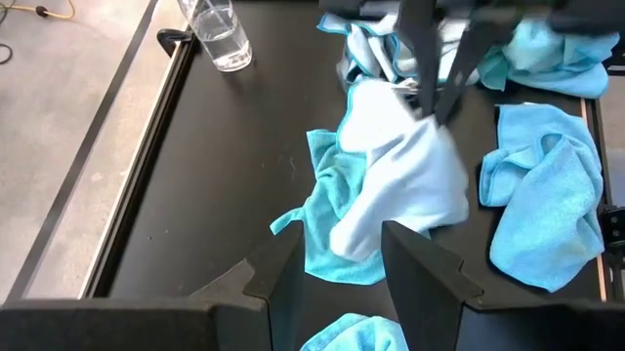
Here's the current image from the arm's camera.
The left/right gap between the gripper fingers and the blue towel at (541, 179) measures 29.5 cm right.
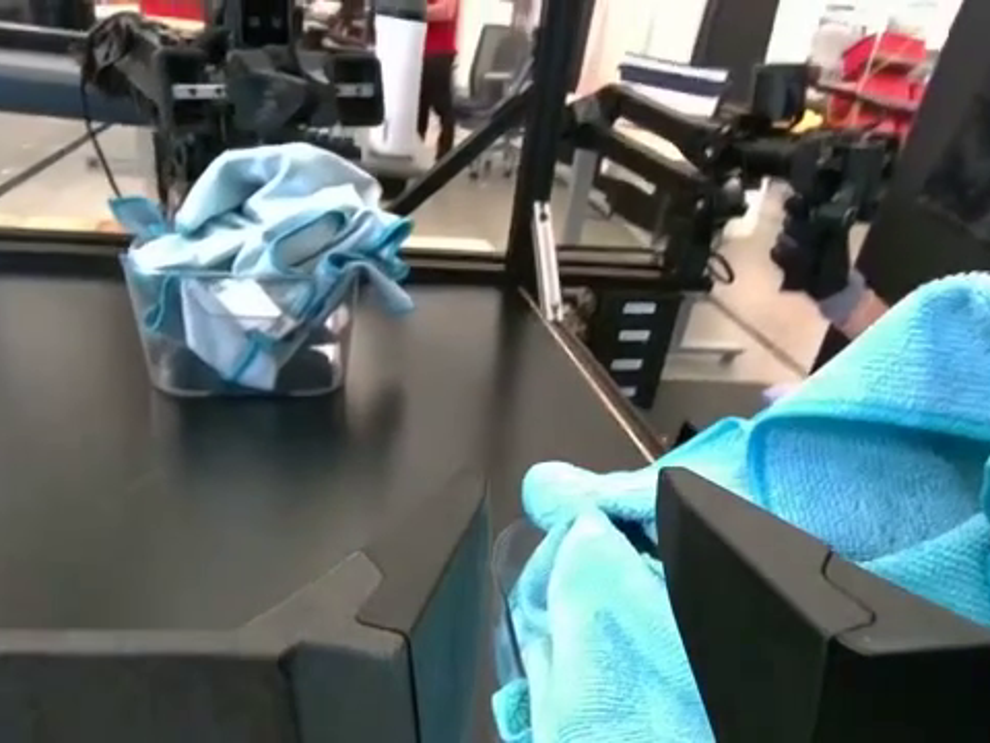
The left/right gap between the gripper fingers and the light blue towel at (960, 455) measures 10.6 cm right.
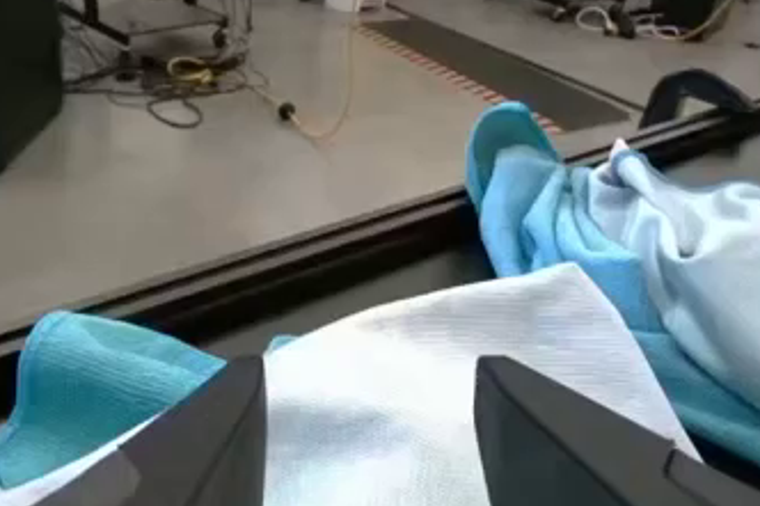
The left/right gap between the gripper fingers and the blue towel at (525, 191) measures 10.6 cm right.
